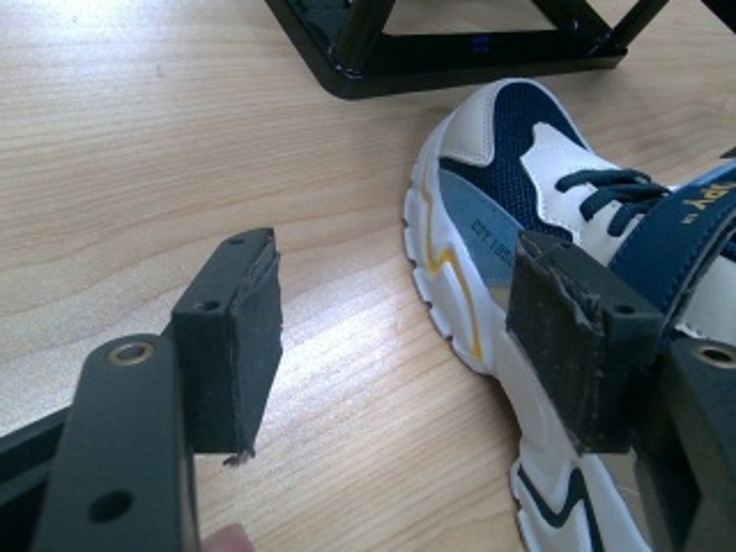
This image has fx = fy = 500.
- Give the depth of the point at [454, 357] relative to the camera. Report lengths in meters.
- Looks like 0.189 m.
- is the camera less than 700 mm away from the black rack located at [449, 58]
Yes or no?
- Yes.
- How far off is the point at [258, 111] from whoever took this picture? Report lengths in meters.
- It's roughly 0.212 m from the lens.
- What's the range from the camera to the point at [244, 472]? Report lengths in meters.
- About 0.141 m from the camera.
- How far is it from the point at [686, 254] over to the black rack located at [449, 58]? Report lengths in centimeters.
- Around 18.7 cm.
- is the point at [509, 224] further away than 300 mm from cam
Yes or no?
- No.
